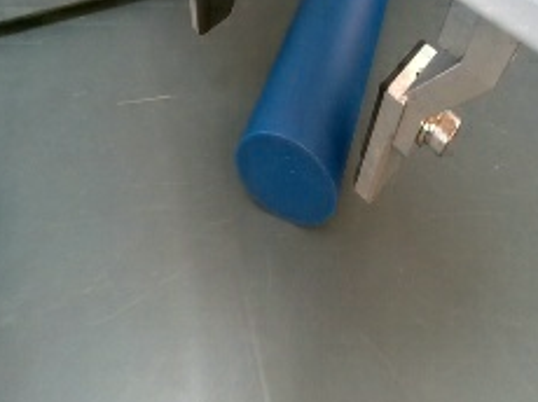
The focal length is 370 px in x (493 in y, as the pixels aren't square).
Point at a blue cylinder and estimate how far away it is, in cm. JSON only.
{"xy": [295, 141], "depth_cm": 12.2}
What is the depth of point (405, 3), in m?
0.22
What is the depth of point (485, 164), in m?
0.16
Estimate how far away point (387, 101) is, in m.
0.11
